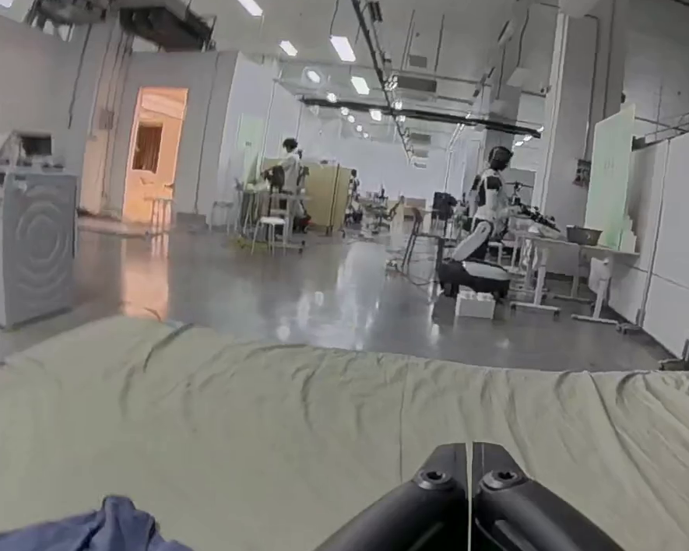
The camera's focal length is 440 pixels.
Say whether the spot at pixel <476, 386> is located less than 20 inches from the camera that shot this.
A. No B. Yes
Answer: A
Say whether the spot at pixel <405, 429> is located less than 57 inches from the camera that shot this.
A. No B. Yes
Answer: B
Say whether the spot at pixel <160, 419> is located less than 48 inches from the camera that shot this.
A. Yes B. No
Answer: A
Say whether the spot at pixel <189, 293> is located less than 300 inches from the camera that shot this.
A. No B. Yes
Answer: B
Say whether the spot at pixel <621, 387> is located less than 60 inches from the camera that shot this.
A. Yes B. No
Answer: A
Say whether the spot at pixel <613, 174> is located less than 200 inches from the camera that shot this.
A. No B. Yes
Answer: B
